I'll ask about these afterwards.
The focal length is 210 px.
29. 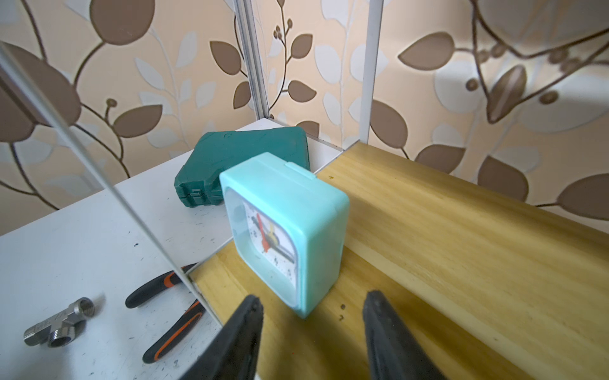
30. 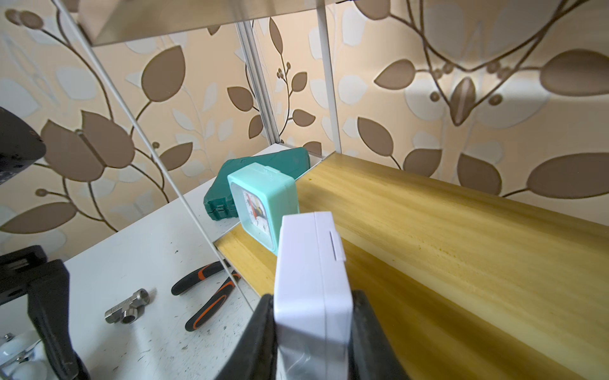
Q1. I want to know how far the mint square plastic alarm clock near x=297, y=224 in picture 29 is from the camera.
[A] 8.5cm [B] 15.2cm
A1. [A] 8.5cm

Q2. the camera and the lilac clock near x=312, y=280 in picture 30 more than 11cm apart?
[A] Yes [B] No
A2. [B] No

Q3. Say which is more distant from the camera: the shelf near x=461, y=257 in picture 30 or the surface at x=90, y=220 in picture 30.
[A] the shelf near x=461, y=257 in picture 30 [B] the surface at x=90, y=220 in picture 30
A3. [B] the surface at x=90, y=220 in picture 30

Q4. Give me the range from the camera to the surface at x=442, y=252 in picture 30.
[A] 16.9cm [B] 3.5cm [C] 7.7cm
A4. [A] 16.9cm

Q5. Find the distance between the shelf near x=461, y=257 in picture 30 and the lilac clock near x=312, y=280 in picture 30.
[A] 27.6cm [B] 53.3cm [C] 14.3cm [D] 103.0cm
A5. [C] 14.3cm

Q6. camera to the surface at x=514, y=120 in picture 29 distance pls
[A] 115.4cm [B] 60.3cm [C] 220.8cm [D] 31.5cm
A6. [D] 31.5cm

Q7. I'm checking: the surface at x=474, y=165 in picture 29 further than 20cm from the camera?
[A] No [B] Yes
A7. [B] Yes

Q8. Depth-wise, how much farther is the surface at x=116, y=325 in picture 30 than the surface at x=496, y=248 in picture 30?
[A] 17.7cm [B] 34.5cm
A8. [A] 17.7cm

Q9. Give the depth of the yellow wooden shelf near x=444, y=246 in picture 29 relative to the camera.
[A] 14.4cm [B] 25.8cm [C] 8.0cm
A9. [A] 14.4cm

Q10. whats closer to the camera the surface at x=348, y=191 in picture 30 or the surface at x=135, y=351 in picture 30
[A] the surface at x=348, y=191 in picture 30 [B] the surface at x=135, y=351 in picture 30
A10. [A] the surface at x=348, y=191 in picture 30

